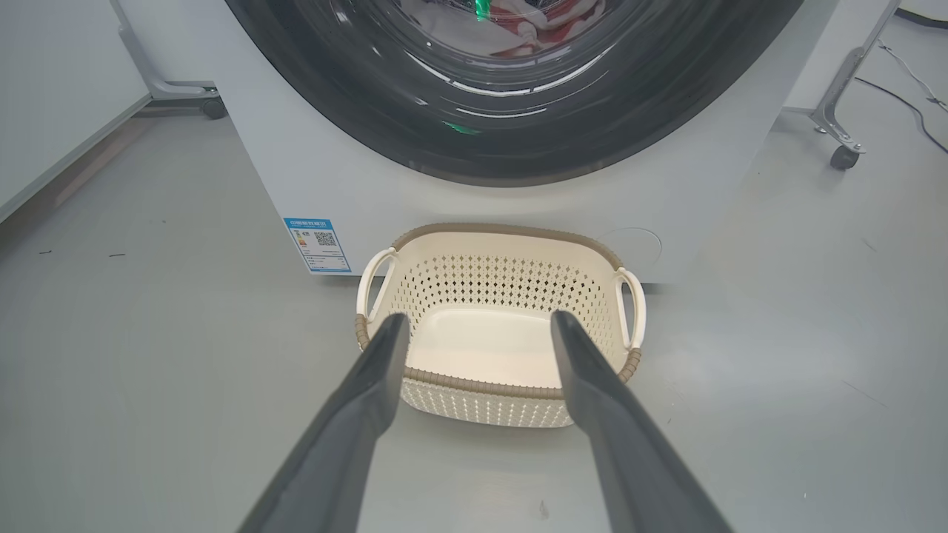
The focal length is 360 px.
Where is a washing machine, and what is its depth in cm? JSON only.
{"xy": [567, 115], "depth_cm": 33.6}
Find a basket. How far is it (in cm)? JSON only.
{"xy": [478, 282], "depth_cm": 51.6}
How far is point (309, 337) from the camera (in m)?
0.515
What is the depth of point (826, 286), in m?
0.593
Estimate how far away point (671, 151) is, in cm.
38.8
